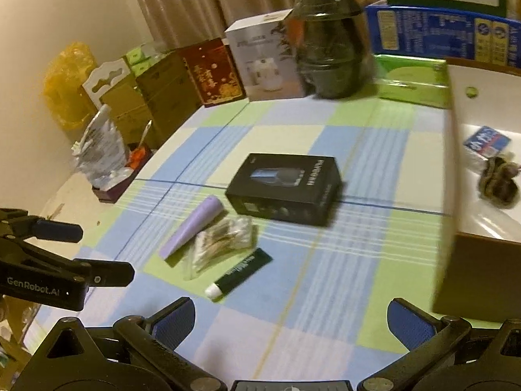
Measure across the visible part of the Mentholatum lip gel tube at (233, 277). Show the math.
Real span ≈ 8.3 cm
Endpoints: (207, 297), (266, 253)
Span in pixels = √((266 - 207)² + (297 - 253)²) = 74 px
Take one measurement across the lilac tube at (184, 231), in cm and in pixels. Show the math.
Real span ≈ 11.1 cm
Endpoints: (159, 255), (219, 199)
Span in pixels = √((219 - 159)² + (255 - 199)²) = 82 px
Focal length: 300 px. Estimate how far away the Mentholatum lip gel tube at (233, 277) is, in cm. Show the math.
Depth = focal length · real span / span in pixels = 300 · 8.3 / 74 = 33.6 cm
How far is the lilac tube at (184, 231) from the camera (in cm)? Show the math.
Depth = focal length · real span / span in pixels = 300 · 11.1 / 82 = 40.6 cm
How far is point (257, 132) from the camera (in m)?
0.532
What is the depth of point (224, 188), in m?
0.446
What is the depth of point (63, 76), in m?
1.045
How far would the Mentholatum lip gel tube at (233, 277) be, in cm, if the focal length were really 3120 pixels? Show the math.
Depth = focal length · real span / span in pixels = 3120 · 8.3 / 74 = 349.9 cm
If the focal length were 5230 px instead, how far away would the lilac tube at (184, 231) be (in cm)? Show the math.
Depth = focal length · real span / span in pixels = 5230 · 11.1 / 82 = 708.0 cm
